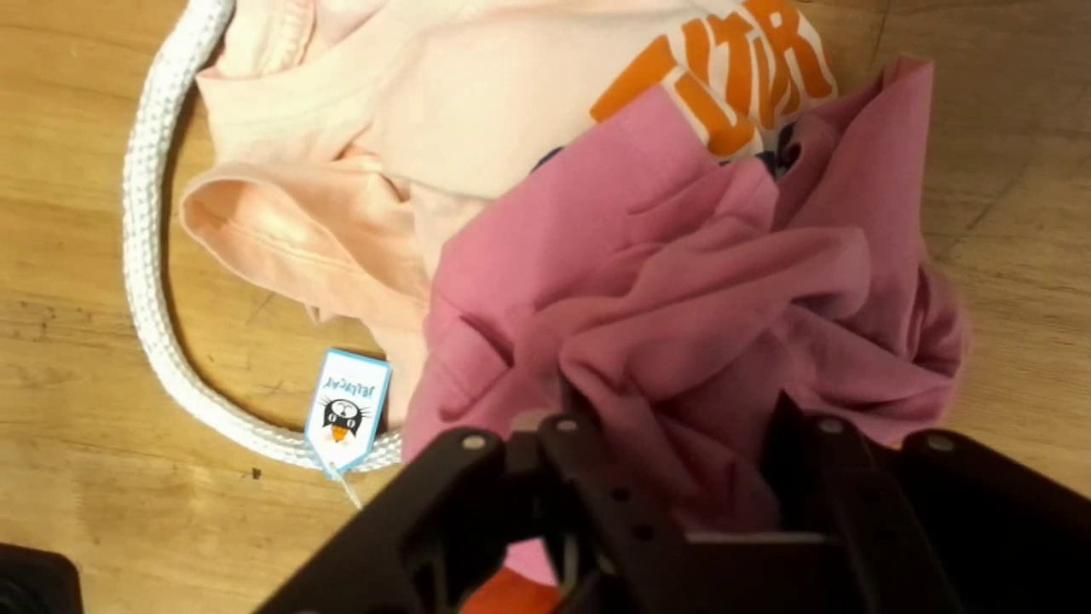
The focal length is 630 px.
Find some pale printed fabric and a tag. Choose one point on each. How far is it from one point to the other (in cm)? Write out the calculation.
Pale printed fabric: at (478, 101), depth ≈ 19.2 cm
Tag: at (345, 409), depth ≈ 27.4 cm
Difference in the image plane ≈ 12.7 cm
Depth difference = 27.4 - 19.2 = 8.2 cm
Total distance = √(difference in the image plane² + depth difference²) = √(12.7² + 8.2²) = 15.1 cm
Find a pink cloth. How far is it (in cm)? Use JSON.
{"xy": [681, 280], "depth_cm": 13.7}
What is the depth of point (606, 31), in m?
0.18
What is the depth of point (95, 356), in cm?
28.7
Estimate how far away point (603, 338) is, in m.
0.13
